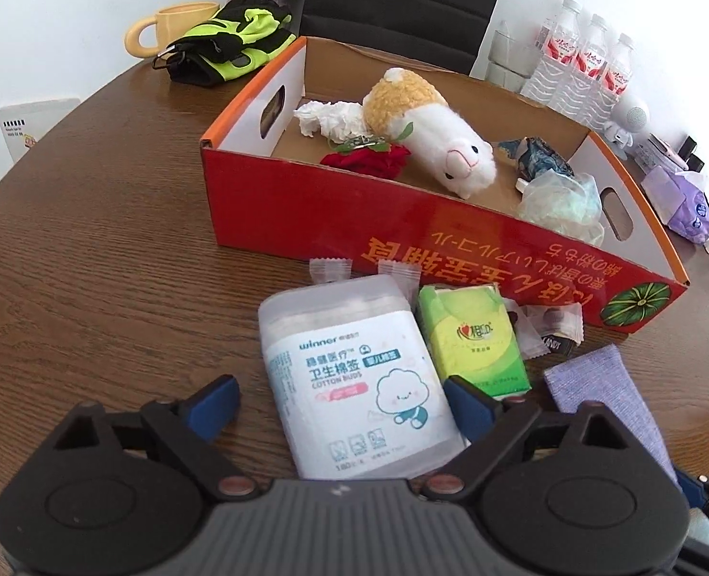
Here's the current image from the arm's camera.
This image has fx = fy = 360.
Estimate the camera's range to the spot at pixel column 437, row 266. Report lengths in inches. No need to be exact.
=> Its depth is about 8 in.
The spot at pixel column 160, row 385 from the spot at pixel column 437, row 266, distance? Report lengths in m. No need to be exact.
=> It's about 0.16 m.
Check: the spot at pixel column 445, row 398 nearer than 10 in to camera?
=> yes
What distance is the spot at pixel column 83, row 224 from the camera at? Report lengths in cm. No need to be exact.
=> That's 19 cm.
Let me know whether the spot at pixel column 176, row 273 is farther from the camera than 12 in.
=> no
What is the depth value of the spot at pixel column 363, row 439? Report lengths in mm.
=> The camera is 115 mm from the spot at pixel column 363, row 439.
